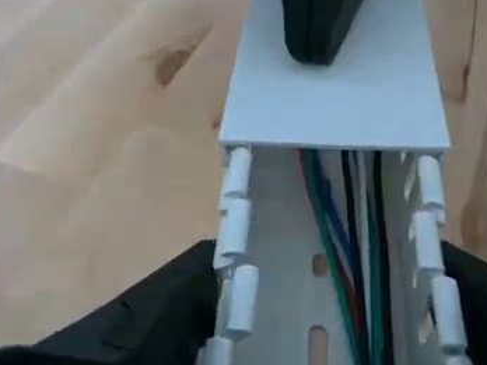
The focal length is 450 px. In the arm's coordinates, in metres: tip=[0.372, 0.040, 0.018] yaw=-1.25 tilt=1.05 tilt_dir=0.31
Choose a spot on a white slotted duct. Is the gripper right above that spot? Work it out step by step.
White slotted duct: pixel (233, 232)
Going straight down, the gripper lands at: (322, 296)
Gap right in the picture ~ -0.021 m
Gap up in the picture ~ -0.007 m (measured parallel to the ground, though from here the point appears above the landing spot)
Picture right, in the arm's axes = (cos(yaw), sin(yaw)) = (cos(-1.25), sin(-1.25)) = (0.315, -0.949)
Picture up, in the arm's axes = (-sin(yaw), cos(yaw)) = (0.949, 0.315)
Move = gap right * picture right + gap up * picture up = -0.021 * (0.315, -0.949) + (-0.007) * (0.949, 0.315) = (-0.013, 0.018) m
Target = tip + move = (0.372, 0.040) + (-0.013, 0.018) = (0.359, 0.058) m
Length of the move = sqrt((-0.013)**2 + 0.018**2) = 0.022 m
Lined up (within 0.02 m)? 0.022 >= 0.02, so no
